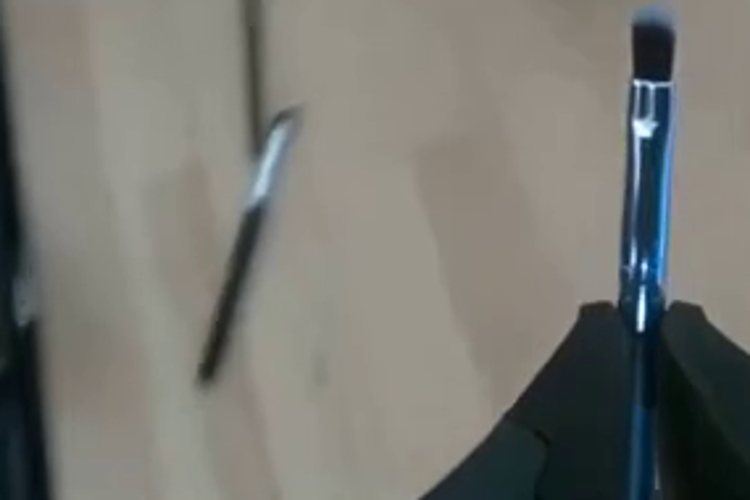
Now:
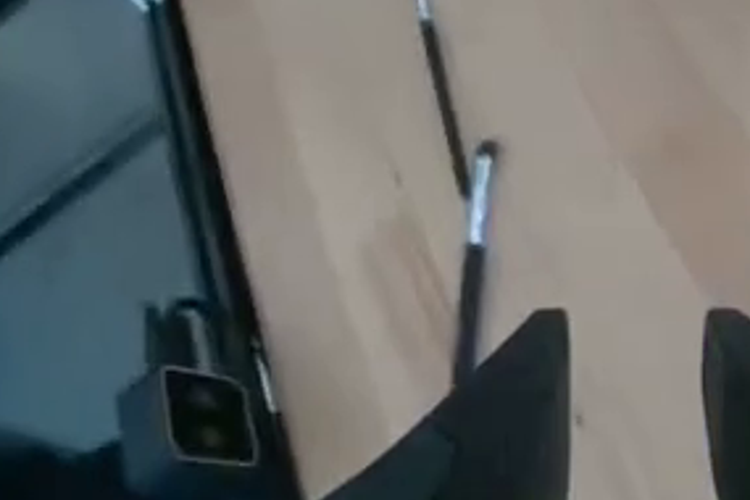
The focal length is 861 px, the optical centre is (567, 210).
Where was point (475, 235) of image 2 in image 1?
[257, 196]
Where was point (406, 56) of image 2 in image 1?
[220, 7]
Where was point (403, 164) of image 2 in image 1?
[201, 110]
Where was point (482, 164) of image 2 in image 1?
[277, 132]
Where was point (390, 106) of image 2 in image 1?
[198, 51]
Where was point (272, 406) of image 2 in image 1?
[23, 313]
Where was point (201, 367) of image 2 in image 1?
out of view
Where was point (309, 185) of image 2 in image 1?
[100, 108]
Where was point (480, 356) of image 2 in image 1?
[243, 305]
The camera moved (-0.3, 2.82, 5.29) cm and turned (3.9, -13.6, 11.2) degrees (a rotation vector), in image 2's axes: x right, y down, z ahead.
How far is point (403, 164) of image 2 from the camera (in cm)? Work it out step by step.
In image 1: (201, 110)
Lens distortion: small
With the camera's turn undone = (201, 110) rotated by (-3.9, 13.6, -11.2) degrees = (418, 222)
Parallax in y = 222 - 164 = 58 px
Pixels from centre = 222 - 210 = 12 px
Depth = (focal length * move down - pixels from centre * move ahead) / parallax = (861 * 2.82 - 12 * 5.29) / 58 = (2428.02 - 63.48) / 58 = 2364.54 / 58 = 40.8 cm
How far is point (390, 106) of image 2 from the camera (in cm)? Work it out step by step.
In image 1: (198, 51)
Lens distortion: small
With the camera's turn undone = (198, 51) rotated by (-3.9, 13.6, -11.2) degrees = (406, 169)
Parallax in y = 169 - 106 = 63 px
Pixels from centre = 169 - 210 = -41 px
Depth = (focal length * move down - pixels from centre * move ahead) / parallax = (861 * 2.82 - (-41) * 5.29) / 63 = (2428.02 - (-216.89)) / 63 = 2644.91 / 63 = 42.0 cm
